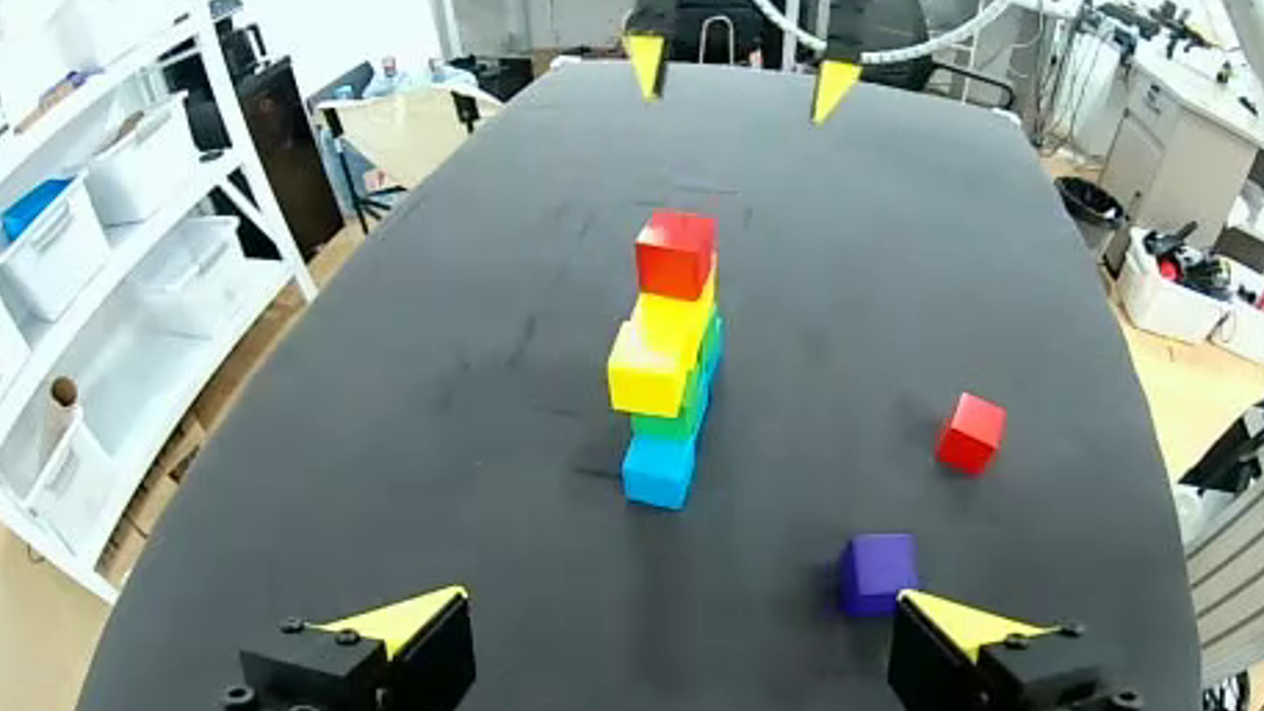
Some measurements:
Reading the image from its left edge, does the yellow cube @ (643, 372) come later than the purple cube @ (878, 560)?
No
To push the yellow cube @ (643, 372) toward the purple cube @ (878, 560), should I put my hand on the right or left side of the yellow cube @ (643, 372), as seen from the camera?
Left
